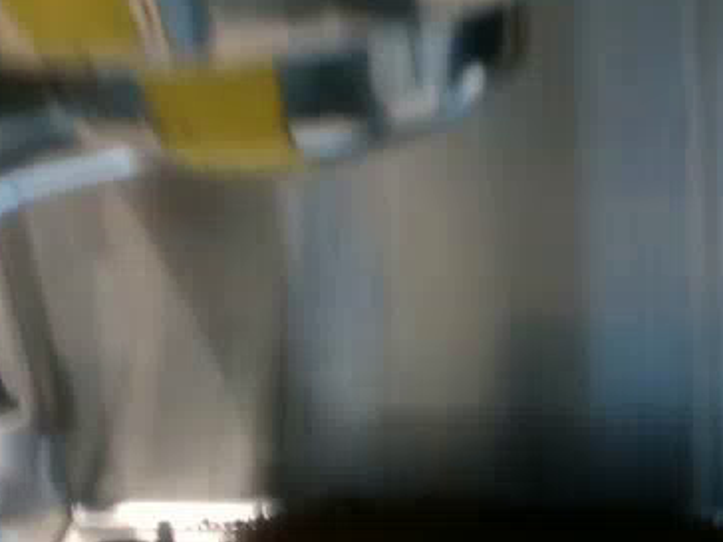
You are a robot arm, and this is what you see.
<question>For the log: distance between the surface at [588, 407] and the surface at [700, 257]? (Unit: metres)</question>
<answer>0.042 m</answer>
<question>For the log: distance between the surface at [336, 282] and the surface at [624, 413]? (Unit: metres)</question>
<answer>0.067 m</answer>
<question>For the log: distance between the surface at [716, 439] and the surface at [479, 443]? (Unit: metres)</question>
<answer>0.050 m</answer>
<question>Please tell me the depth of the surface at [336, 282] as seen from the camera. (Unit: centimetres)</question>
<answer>24.2 cm</answer>
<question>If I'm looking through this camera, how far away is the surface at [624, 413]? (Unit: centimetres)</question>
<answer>25.0 cm</answer>
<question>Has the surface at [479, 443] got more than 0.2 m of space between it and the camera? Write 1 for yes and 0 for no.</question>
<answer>1</answer>
